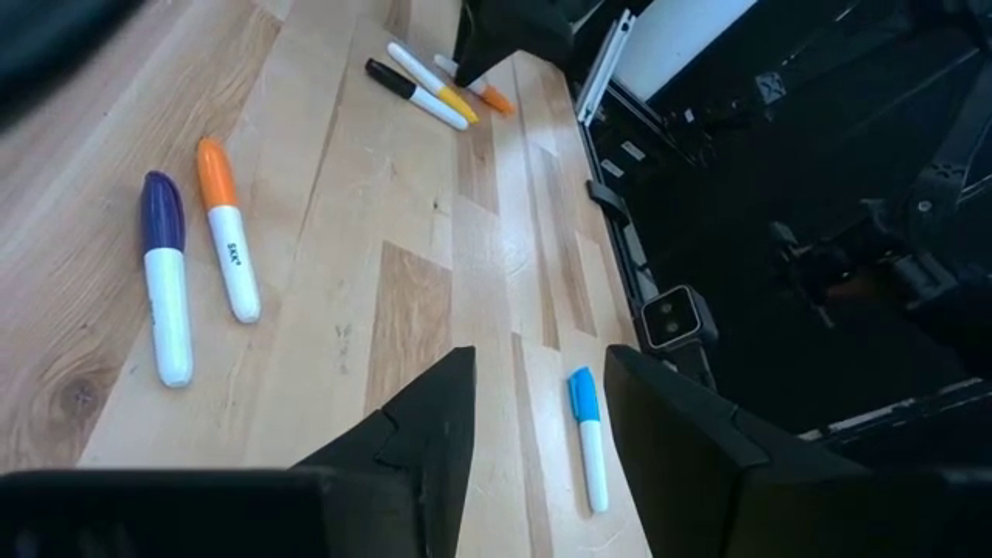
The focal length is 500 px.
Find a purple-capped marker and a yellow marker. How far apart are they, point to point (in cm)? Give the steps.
Purple-capped marker: at (163, 223), depth ~ 18.8 cm
Yellow marker: at (411, 64), depth ~ 39.4 cm
Gap across the image ~ 16.1 cm
Depth gap = 39.4 - 18.8 = 20.6 cm
Distance = sqrt(gap across the image**2 + depth gap**2) = sqrt(16.1**2 + 20.6**2) = 26.1 cm
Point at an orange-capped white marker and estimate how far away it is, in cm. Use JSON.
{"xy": [211, 157], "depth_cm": 21.9}
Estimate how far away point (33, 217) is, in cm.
17.1
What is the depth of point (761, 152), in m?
2.323
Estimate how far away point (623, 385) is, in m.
0.093
